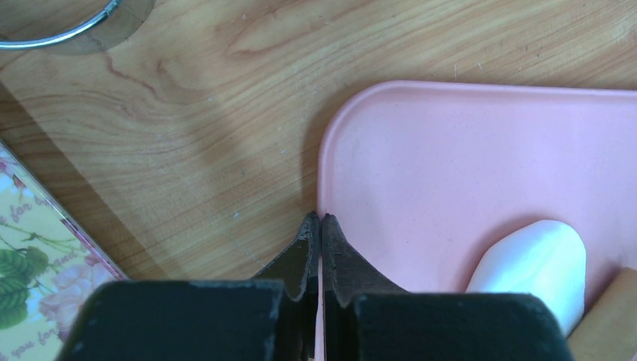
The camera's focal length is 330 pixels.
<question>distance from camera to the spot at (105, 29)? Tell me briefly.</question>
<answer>The camera is 112 millimeters from the spot at (105, 29).</answer>
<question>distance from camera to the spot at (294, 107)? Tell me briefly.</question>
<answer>138 millimeters or so.</answer>
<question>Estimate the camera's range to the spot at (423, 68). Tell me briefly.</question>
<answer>That's 148 millimeters.</answer>
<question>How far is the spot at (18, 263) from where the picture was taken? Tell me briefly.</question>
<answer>122 millimeters from the camera.</answer>
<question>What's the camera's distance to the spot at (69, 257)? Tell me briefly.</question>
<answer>Around 127 millimeters.</answer>
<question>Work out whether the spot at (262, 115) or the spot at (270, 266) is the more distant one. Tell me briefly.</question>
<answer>The spot at (262, 115) is deeper.</answer>
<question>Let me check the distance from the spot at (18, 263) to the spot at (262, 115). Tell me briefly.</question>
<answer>That's roughly 109 millimeters.</answer>
